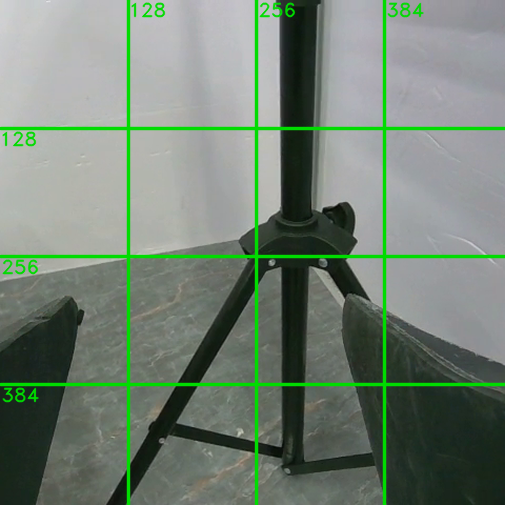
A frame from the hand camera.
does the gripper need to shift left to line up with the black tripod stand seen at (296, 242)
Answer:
no
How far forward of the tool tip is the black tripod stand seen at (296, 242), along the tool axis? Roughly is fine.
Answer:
The black tripod stand seen at (296, 242): 4 in.
